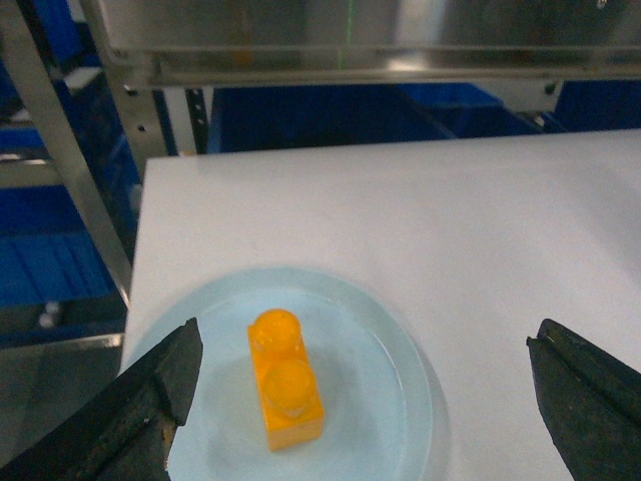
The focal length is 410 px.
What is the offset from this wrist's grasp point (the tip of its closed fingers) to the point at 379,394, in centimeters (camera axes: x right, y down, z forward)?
(2.4, 6.6, 15.2)

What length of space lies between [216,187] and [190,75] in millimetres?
101

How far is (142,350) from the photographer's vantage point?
0.25m

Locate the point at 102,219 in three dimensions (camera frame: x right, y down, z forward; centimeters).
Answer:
(-31.6, -4.5, 57.2)

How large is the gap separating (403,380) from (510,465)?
0.07 m

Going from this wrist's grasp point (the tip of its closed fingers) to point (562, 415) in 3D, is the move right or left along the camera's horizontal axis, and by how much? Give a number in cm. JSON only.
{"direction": "right", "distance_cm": 4.4}

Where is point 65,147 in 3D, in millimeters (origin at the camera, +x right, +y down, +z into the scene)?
(-309, -124, 479)

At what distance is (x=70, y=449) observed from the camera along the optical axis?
0.06 meters

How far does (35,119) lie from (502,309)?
51.7 cm

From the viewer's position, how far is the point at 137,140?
52.1cm

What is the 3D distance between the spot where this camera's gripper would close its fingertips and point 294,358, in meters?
0.13

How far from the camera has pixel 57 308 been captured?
0.80 metres

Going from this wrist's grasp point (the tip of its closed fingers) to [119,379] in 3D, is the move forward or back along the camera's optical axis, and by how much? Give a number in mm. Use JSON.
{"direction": "back", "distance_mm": 22}

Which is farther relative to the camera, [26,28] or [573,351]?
[26,28]

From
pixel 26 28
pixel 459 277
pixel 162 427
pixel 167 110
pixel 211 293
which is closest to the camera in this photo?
pixel 162 427

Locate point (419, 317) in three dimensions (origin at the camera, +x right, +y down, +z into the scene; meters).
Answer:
(0.068, 0.048, 0.298)

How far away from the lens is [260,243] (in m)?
0.34

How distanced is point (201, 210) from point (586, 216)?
374 millimetres

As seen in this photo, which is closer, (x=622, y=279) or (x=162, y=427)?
(x=162, y=427)

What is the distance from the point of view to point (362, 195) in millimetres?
392

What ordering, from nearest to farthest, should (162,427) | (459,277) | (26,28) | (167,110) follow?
(162,427) < (459,277) < (26,28) < (167,110)

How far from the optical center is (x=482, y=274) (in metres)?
0.34

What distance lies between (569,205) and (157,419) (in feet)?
1.46

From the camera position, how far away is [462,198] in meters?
0.40

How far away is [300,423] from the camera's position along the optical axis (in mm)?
201

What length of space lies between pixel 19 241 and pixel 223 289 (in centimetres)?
64.3

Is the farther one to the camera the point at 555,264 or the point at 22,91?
the point at 22,91
